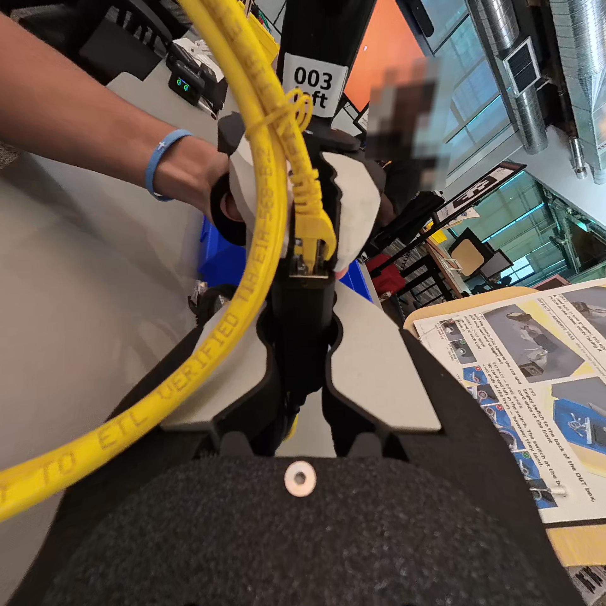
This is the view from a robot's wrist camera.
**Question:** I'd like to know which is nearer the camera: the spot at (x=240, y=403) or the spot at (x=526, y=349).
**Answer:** The spot at (x=240, y=403).

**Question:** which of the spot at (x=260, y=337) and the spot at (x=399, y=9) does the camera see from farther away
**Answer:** The spot at (x=399, y=9).

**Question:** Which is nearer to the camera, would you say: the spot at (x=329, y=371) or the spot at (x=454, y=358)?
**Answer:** The spot at (x=329, y=371).

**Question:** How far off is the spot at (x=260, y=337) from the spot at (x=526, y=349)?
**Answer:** Around 46.1 cm.

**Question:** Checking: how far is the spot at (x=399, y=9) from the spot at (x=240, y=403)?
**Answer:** Around 423.8 cm.

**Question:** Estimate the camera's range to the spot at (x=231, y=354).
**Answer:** Around 8.2 cm.

